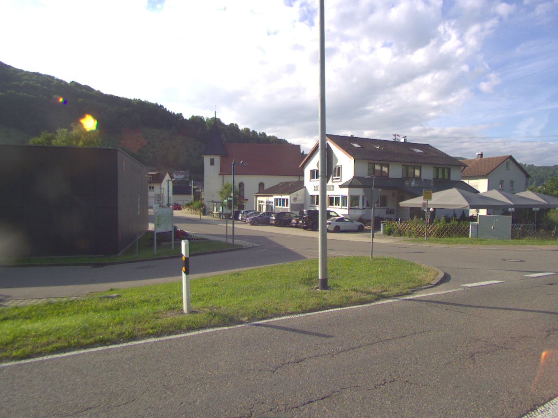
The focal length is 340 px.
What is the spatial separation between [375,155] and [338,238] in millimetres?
15542

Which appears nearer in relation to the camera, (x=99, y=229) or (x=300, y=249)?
(x=300, y=249)

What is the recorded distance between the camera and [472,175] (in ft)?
164

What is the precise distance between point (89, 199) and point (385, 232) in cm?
2166

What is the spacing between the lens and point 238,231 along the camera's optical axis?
96.2 feet

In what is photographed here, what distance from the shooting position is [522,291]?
708 centimetres

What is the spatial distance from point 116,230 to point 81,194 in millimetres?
2596

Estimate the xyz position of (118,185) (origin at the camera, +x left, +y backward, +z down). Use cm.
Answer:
(920, -1936, -131)

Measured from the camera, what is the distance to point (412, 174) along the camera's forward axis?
129ft

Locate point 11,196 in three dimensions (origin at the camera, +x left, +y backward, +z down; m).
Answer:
(13.81, -17.30, -0.62)

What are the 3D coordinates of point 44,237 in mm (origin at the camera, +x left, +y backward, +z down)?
(12429, -17819, 1436)

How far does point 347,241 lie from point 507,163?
41408 millimetres

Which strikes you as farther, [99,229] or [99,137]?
[99,137]

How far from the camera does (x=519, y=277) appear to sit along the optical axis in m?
8.68

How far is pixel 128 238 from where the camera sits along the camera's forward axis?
22.6 meters

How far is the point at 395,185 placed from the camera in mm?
35949

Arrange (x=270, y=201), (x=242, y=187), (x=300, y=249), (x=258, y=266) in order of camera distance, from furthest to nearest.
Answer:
(x=242, y=187) > (x=270, y=201) > (x=300, y=249) > (x=258, y=266)

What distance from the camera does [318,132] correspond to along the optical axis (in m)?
6.95

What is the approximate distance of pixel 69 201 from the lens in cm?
1803

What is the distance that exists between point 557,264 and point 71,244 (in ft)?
69.8

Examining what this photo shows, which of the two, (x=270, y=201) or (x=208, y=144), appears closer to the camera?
(x=270, y=201)

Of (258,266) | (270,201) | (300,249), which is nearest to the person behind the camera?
(258,266)

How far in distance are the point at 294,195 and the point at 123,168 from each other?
25811mm
